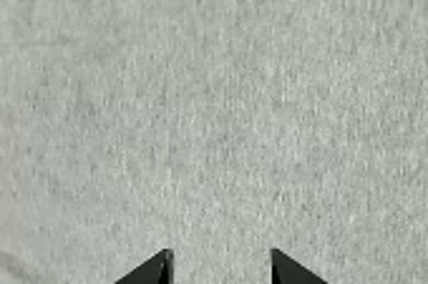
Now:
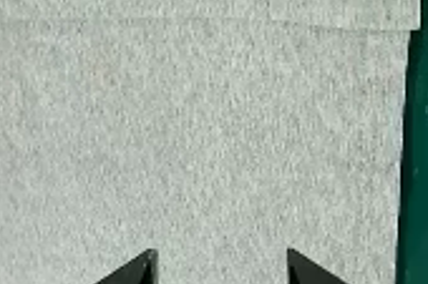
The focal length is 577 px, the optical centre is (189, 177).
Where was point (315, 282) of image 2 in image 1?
on the gripper
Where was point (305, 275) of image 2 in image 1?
on the gripper
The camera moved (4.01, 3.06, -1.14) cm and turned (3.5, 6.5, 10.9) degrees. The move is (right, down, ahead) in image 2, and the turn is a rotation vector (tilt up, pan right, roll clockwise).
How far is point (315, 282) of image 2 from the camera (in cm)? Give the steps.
Match in image 1: it moves with the camera, so can't triangulate
Estimated depth ≈ 13.9 cm
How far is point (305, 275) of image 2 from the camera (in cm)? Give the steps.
Match in image 1: it moves with the camera, so can't triangulate
Estimated depth ≈ 14.4 cm
